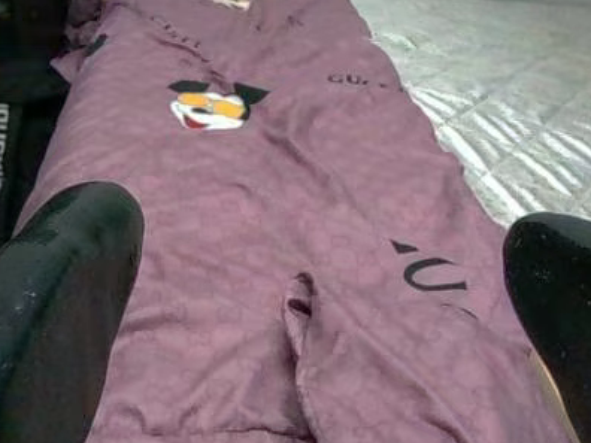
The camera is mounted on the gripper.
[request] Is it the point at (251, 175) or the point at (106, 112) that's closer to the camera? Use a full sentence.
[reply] Of the point at (251, 175) and the point at (106, 112), the one in front from the camera's view is the point at (251, 175).
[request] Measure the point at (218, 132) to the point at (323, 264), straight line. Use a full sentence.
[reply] The point at (218, 132) and the point at (323, 264) sit about 10.2 inches from each other.
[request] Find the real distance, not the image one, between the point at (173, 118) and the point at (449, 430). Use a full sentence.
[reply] Taking depth into account, the point at (173, 118) and the point at (449, 430) are 19.2 inches apart.
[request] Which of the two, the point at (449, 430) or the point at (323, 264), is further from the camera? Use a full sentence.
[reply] Of the pair the point at (449, 430) and the point at (323, 264), the one farther out is the point at (323, 264).
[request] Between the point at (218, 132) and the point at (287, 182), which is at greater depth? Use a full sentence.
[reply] Of the point at (218, 132) and the point at (287, 182), the one sitting further away is the point at (218, 132).
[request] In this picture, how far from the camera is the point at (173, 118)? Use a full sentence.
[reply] The point at (173, 118) appears at a camera distance of 26.7 inches.
